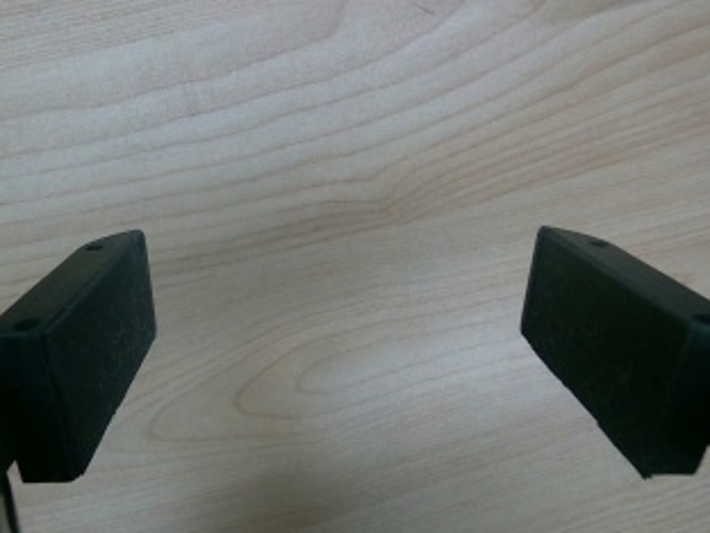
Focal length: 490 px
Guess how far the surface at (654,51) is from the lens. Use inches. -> 7.9 in
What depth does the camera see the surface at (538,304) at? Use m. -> 0.107 m
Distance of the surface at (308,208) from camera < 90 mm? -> no
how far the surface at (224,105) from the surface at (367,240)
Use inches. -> 2.7 in
